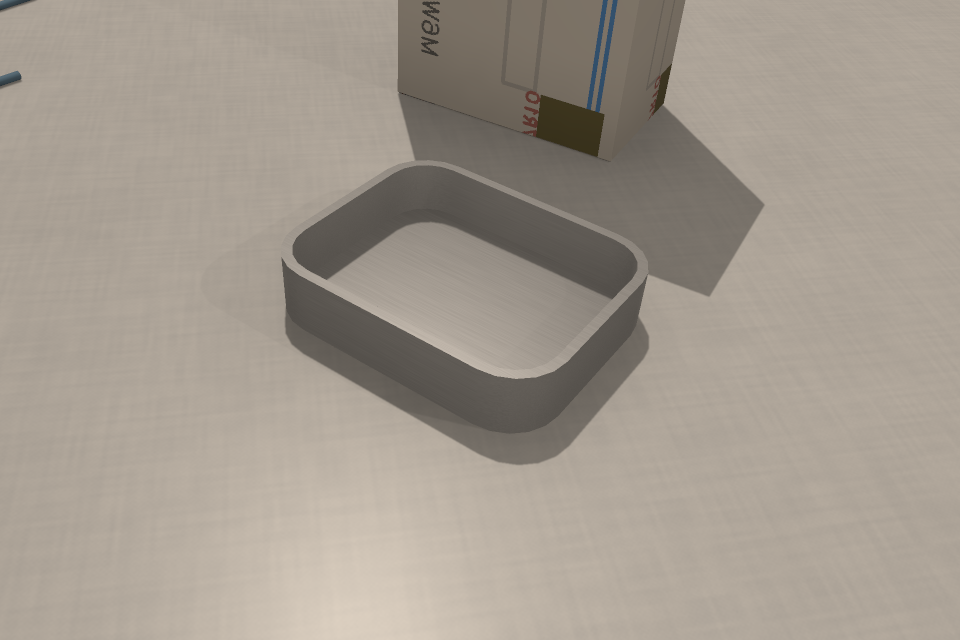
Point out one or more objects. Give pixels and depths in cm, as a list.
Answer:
- tray (465, 291): 28.2 cm

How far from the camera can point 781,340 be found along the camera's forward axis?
0.278 metres

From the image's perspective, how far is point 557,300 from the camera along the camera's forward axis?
28.1 centimetres

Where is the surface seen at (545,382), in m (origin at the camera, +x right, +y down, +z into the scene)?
(0.017, 0.016, 0.233)

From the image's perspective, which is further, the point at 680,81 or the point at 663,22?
the point at 680,81

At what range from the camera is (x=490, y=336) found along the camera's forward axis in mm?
267

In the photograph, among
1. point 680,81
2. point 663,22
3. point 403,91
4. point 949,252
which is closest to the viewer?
point 949,252

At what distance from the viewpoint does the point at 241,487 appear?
224 mm

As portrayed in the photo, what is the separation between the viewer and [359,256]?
0.292 metres

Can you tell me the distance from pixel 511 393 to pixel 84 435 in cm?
10.8

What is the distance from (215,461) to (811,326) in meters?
0.179

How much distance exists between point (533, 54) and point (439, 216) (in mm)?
77

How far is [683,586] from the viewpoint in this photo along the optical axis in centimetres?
21.0

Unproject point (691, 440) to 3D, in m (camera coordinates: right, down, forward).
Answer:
(0.056, 0.032, 0.245)

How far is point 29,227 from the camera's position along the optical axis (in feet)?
0.975

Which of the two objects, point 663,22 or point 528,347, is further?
point 663,22

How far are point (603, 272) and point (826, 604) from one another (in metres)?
0.118

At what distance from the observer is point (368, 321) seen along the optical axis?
24.7 cm
